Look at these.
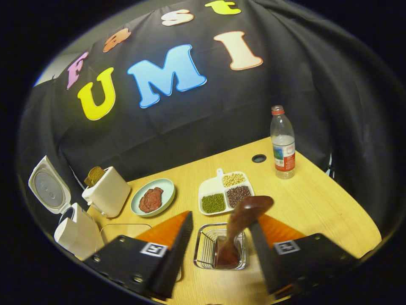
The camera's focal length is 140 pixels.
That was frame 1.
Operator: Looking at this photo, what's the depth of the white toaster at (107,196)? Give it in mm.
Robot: 422
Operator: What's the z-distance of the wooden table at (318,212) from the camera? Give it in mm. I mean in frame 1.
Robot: 181
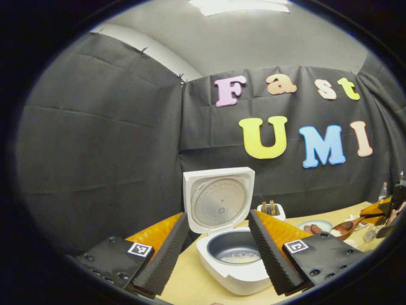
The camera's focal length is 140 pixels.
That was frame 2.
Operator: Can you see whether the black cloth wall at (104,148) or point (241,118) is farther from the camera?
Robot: point (241,118)
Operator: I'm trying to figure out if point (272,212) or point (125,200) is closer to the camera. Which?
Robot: point (272,212)
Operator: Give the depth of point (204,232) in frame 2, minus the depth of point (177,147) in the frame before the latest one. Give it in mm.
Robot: -240
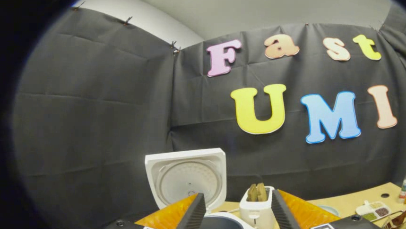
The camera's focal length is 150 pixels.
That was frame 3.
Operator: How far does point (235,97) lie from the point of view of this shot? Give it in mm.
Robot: 1003
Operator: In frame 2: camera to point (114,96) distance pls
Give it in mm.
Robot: 660
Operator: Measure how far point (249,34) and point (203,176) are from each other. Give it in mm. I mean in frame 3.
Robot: 1241
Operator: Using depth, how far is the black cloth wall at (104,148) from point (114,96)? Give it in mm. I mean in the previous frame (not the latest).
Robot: 379
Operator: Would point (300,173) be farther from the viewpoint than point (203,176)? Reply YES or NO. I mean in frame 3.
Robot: YES
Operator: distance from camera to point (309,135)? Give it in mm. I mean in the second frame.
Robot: 722
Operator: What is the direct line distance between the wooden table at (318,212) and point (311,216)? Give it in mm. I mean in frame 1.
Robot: 22
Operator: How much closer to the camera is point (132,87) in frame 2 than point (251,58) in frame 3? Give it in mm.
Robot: 232
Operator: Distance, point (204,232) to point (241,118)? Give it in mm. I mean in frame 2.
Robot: 917
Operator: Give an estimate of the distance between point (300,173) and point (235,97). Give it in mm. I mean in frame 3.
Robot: 701
